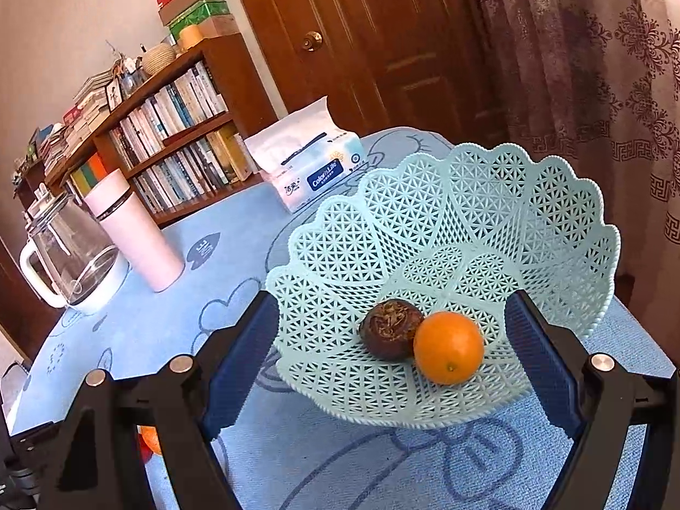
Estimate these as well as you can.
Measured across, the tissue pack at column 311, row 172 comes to 0.118m.
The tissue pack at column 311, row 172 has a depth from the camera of 0.402m.
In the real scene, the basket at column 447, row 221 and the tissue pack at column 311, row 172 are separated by 0.201m, point to point.
